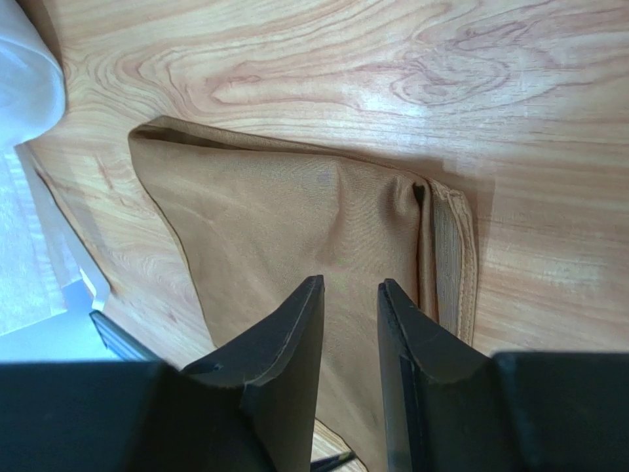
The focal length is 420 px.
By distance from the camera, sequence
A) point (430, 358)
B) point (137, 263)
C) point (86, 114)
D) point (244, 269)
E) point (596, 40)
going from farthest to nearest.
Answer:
point (137, 263), point (86, 114), point (244, 269), point (596, 40), point (430, 358)

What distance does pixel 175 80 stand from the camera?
0.269 metres

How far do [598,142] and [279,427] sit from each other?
0.396 ft

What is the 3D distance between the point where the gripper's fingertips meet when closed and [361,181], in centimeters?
6.1

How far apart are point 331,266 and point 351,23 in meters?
0.123

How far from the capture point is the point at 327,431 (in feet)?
1.073

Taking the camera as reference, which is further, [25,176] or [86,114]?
[25,176]

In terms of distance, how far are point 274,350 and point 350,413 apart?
235mm

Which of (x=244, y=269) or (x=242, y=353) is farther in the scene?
(x=244, y=269)

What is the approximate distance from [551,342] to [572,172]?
0.236 ft

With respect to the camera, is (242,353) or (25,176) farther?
(25,176)

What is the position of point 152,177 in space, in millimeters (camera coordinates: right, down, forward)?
(-126, -46, 341)

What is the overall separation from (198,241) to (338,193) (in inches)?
6.89

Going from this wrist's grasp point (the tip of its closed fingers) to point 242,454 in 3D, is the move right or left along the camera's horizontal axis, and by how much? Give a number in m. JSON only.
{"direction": "left", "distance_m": 0.022}

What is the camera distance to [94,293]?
2.022ft

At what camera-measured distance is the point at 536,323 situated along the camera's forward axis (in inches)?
6.39

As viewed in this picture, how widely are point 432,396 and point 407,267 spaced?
153 mm

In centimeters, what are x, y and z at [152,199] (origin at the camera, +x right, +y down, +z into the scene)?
(-13.4, -3.0, 36.5)

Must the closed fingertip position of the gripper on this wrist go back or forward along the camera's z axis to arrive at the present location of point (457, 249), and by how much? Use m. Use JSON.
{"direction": "forward", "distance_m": 0.023}

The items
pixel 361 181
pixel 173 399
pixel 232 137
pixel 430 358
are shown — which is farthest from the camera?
pixel 232 137

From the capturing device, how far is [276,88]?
0.209 m

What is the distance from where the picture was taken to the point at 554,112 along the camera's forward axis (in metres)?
0.125

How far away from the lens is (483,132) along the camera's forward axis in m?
0.144

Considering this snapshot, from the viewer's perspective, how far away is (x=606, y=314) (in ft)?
0.460

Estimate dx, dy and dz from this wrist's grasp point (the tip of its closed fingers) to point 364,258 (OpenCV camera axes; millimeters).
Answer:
(13, -5, 64)

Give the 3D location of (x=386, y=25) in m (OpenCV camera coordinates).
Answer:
(0.027, -0.077, 0.153)

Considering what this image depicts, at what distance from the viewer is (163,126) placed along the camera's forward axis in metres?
0.305
